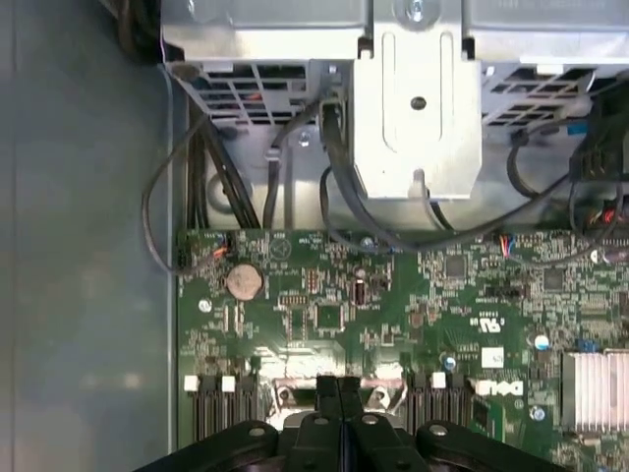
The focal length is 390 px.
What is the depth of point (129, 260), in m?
0.173
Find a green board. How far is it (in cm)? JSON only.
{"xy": [335, 310], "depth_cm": 22.7}
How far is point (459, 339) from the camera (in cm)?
22.7
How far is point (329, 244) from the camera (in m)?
0.228
